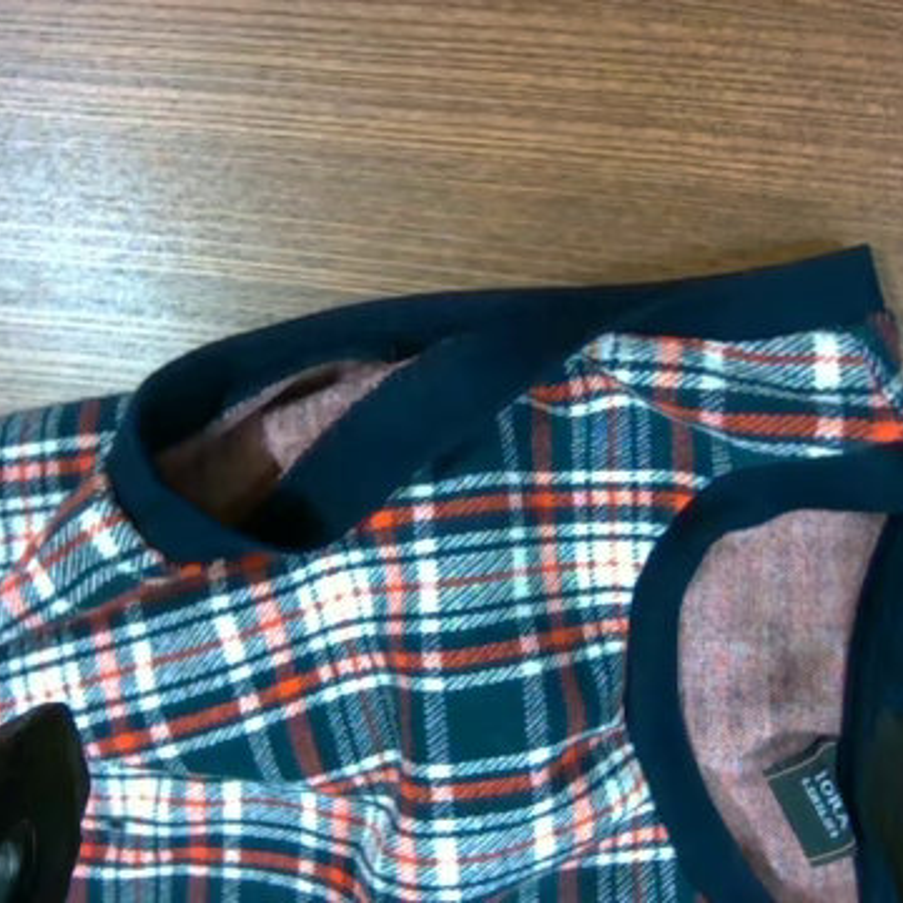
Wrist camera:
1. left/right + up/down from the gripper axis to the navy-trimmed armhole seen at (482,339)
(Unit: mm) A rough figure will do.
The lateral and vertical move bringing the gripper in line with the navy-trimmed armhole seen at (482,339) is 4 millimeters to the left and 10 millimeters up.
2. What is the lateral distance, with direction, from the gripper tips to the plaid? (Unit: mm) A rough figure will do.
Laterally, the plaid lies away from the gripper tips by 41 millimeters to the left.
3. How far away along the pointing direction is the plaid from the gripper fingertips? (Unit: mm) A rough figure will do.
The forward offset of the plaid from the gripper's fingertips along the gripper's pointing direction is 104 millimeters.
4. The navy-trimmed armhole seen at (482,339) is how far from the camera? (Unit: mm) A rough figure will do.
The z-distance from the camera to the navy-trimmed armhole seen at (482,339) is 207 millimeters.
